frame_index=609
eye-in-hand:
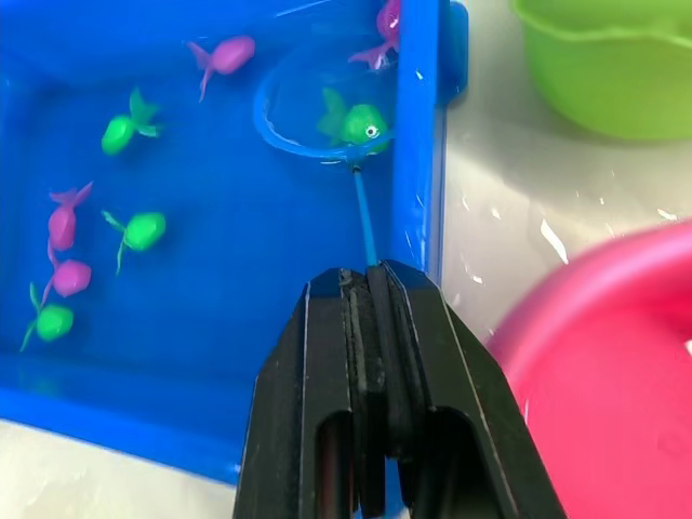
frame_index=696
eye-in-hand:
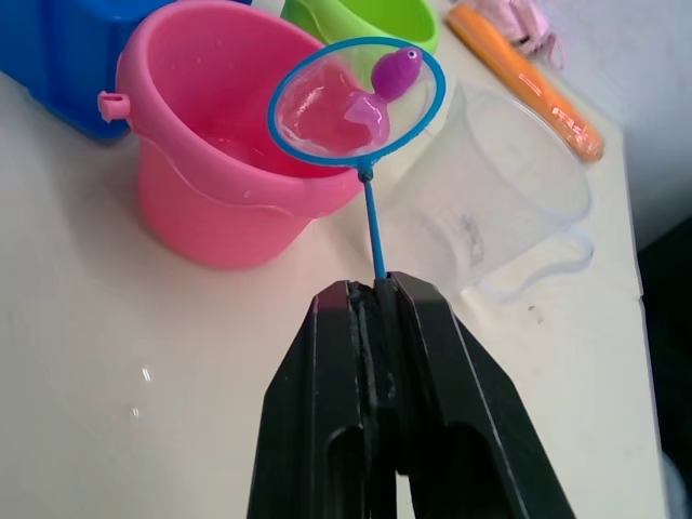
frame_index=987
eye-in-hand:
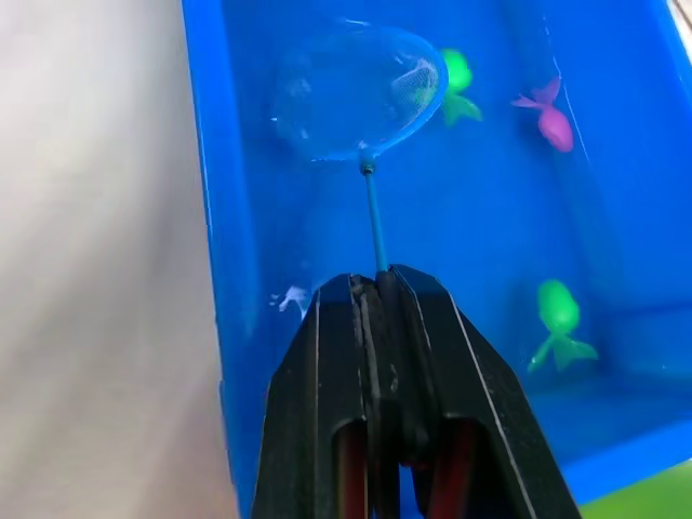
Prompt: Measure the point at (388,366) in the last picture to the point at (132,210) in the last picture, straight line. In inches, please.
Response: The point at (388,366) in the last picture and the point at (132,210) in the last picture sit about 5.4 inches from each other.

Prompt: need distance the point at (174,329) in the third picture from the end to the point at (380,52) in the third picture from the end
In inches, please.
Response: The real-world distance between the point at (174,329) in the third picture from the end and the point at (380,52) in the third picture from the end is approximately 6.3 inches.

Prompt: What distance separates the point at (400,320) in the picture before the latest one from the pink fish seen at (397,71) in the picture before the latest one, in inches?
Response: In the real scene, the point at (400,320) in the picture before the latest one and the pink fish seen at (397,71) in the picture before the latest one are separated by 5.3 inches, point to point.

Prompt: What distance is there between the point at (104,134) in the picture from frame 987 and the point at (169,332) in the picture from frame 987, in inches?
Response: The point at (104,134) in the picture from frame 987 and the point at (169,332) in the picture from frame 987 are 3.3 inches apart.

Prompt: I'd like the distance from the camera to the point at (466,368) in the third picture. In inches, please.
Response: The point at (466,368) in the third picture lies at roughly 2.4 inches from the camera.

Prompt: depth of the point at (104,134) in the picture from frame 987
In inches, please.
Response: The point at (104,134) in the picture from frame 987 is at a depth of 6.6 inches.

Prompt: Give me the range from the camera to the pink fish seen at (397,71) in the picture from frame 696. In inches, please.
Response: Along the camera's viewing axis, the pink fish seen at (397,71) in the picture from frame 696 is 6.8 inches out.

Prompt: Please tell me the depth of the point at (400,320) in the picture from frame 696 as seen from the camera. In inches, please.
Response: From where the picture was taken, the point at (400,320) in the picture from frame 696 is about 2.8 inches away.

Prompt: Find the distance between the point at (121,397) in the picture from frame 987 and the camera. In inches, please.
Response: The z-distance from the camera to the point at (121,397) in the picture from frame 987 is 5.7 inches.

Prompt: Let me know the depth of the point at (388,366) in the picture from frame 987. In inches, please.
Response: The point at (388,366) in the picture from frame 987 sits 2.6 inches from the camera.

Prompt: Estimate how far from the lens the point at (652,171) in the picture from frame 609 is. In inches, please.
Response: Relative to the camera, the point at (652,171) in the picture from frame 609 sits at a depth of 6.1 inches.

